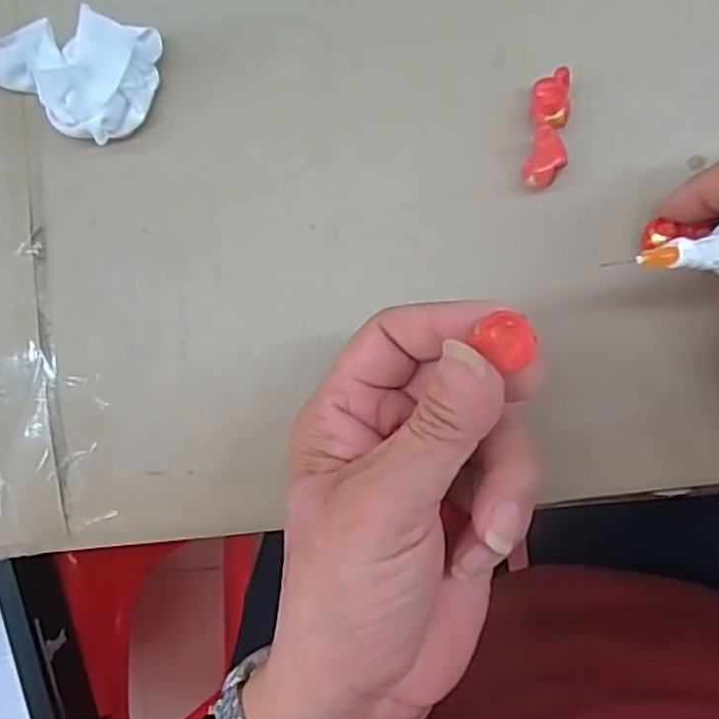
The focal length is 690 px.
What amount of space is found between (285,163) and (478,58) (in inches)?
3.30

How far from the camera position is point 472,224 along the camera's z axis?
264 millimetres

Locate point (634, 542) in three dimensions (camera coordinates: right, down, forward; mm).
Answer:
(172, 116, 448)

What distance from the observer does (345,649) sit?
190 mm

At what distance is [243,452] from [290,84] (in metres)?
0.15

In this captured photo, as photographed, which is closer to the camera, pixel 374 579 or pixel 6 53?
pixel 374 579

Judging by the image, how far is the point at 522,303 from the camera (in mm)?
263

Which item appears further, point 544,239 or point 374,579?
point 544,239

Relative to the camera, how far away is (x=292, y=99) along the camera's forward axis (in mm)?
273

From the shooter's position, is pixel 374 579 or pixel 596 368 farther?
pixel 596 368

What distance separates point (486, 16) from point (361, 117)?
0.06m

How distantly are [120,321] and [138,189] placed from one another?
0.06 metres

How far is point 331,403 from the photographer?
21.8 cm

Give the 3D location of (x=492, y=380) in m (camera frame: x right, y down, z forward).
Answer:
(0.036, 0.006, 0.193)

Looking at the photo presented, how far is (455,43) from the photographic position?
0.27m

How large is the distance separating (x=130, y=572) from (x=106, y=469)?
373 millimetres

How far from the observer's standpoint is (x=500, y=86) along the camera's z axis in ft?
0.89

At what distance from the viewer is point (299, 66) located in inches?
10.76

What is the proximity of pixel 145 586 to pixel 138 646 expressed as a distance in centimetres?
5.2

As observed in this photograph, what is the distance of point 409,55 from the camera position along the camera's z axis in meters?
0.27

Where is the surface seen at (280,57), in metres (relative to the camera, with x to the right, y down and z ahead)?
(-0.032, -0.120, 0.274)
